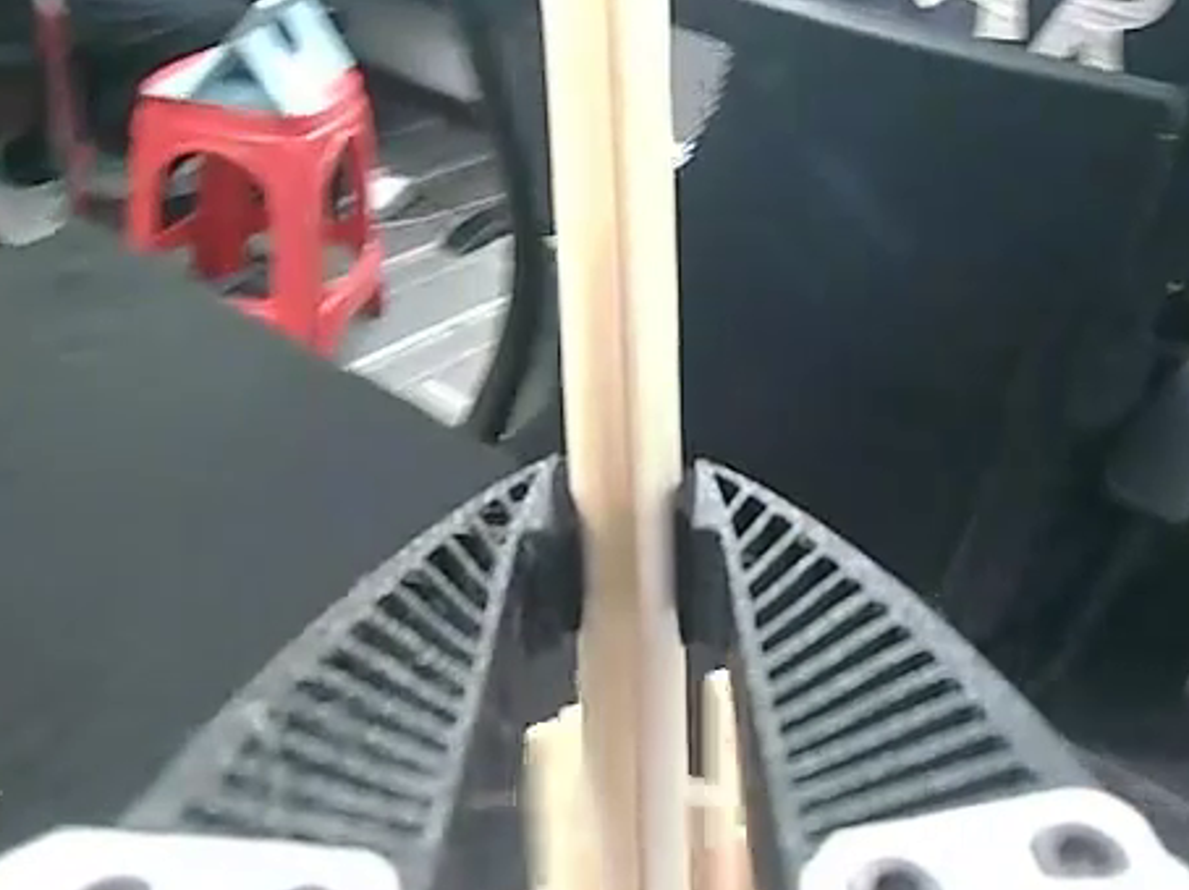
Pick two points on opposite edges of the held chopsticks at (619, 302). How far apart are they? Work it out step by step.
Real size ≈ 1.2 cm
Opposite edges: (560, 305), (675, 301)
Size in pixels = sqrt((675 - 560)^2 + (305 - 301)^2) = 115 px
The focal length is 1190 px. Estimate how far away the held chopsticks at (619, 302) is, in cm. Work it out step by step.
Distance from the camera = focal length * real size / size in pixels = 1190 * 1.2 / 115 = 12.4 cm
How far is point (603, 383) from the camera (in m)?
0.127
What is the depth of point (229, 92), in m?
1.522
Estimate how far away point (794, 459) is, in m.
0.734
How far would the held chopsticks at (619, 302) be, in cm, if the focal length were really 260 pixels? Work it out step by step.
Distance from the camera = focal length * real size / size in pixels = 260 * 1.2 / 115 = 2.7 cm
